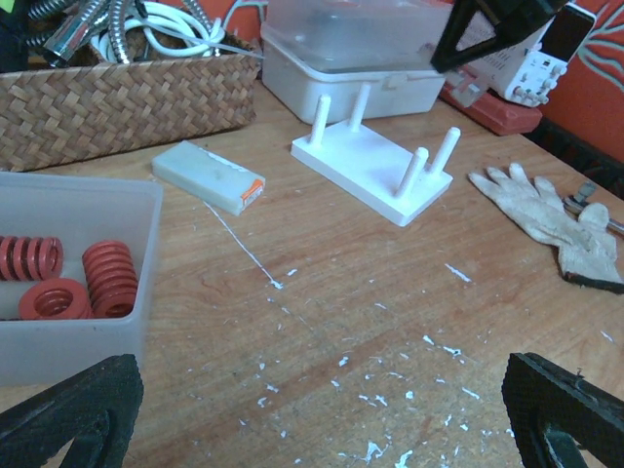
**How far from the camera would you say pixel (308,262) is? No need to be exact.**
Somewhere near 0.33 m.

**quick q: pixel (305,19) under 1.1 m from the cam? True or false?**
True

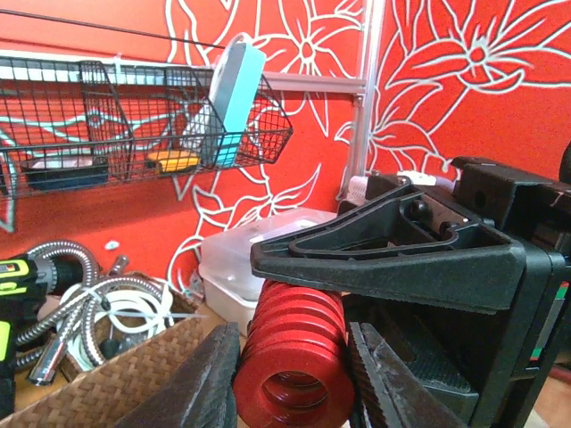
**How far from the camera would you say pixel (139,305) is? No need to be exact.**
Somewhere near 0.46 m.

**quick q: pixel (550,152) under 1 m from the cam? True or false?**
True

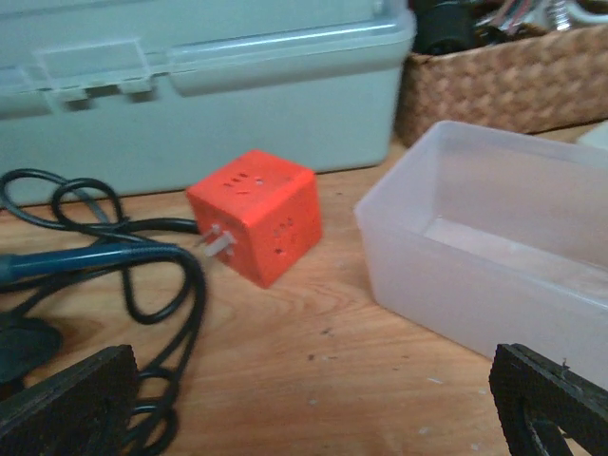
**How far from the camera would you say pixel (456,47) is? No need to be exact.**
Somewhere near 0.28 m.

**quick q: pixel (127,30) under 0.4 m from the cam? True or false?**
True

